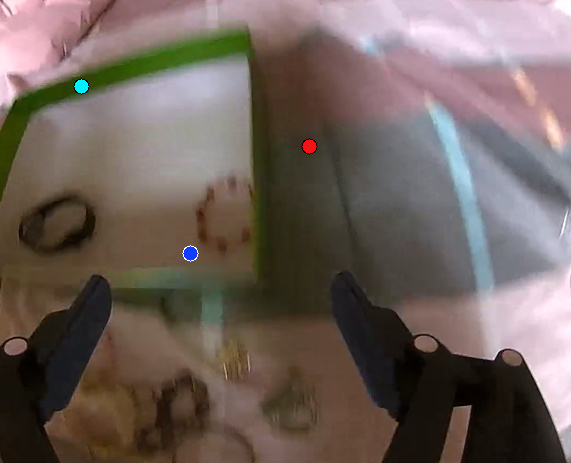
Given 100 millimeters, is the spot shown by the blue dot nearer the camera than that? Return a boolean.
false
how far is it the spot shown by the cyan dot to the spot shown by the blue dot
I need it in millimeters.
210
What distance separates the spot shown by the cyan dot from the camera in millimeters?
267
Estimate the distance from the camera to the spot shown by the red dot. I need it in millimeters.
270
